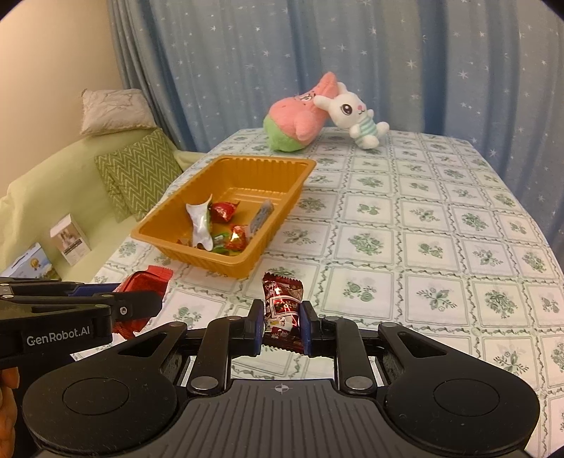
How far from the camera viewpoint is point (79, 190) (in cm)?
100.1

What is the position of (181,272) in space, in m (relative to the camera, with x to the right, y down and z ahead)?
(-0.148, 0.043, 0.371)

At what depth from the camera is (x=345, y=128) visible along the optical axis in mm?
587

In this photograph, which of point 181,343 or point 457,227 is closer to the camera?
point 181,343

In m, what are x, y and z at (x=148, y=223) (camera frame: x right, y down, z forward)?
(-0.210, -0.032, 0.379)

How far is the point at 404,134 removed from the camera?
0.689 meters

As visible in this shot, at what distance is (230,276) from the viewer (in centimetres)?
35.2

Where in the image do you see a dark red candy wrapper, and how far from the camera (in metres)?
(282, 299), 0.140 metres

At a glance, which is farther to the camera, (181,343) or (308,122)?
(308,122)

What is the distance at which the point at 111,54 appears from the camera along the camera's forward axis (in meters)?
1.082

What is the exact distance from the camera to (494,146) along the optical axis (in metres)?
0.636

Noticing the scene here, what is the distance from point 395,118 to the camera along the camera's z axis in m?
0.724

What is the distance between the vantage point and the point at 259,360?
259 millimetres

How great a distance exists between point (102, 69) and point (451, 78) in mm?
1821

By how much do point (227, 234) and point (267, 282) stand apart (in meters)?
0.269

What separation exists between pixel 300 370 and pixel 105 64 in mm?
1881

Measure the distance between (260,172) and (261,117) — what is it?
0.672 metres

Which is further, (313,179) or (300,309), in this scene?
(313,179)
